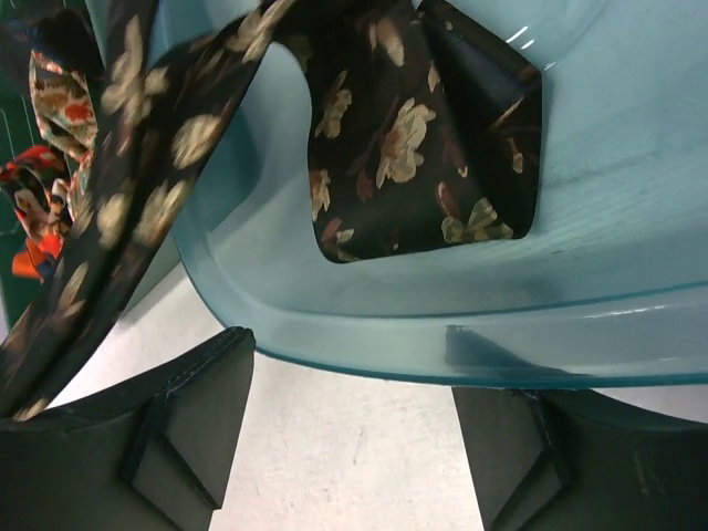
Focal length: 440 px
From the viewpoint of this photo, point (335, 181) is 175 mm away.
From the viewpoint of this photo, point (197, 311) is 330 mm away.
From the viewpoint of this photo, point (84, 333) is 162 mm away.
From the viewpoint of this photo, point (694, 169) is 130 mm away.
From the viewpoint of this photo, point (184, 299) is 342 mm away.
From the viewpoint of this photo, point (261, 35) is 152 mm away.
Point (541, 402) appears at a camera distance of 80 mm.
